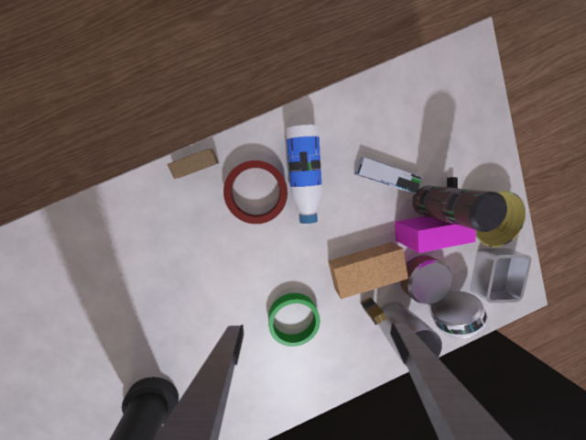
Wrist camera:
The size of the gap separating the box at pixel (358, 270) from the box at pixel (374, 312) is 37 millimeters.
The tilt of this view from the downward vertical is 13 degrees.
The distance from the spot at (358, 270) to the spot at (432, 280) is 142 millimeters.
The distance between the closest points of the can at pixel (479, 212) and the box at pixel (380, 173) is 7 millimeters.
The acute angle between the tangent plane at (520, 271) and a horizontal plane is 89 degrees.
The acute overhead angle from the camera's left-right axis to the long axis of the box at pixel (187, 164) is 20 degrees.
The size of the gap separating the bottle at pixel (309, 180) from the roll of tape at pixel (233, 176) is 5 millimeters.
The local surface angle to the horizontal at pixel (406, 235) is 90 degrees.
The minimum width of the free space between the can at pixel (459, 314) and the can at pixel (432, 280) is 14 millimeters.
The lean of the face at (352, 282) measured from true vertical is 90 degrees.
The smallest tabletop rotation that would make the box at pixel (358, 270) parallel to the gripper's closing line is 14 degrees.
